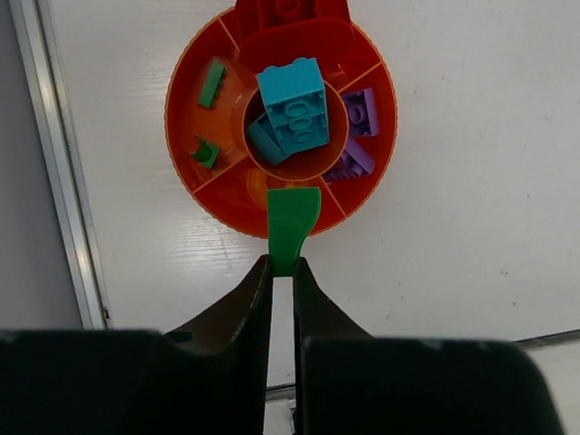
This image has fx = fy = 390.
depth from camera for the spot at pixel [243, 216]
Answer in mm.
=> 273 millimetres
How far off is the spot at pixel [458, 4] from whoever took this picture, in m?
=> 0.336 metres
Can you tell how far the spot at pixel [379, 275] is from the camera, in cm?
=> 37.9 centimetres
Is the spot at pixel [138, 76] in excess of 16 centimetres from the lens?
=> yep
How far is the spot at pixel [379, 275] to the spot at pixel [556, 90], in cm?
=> 24.9 centimetres
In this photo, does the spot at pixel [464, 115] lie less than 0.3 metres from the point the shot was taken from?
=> nope
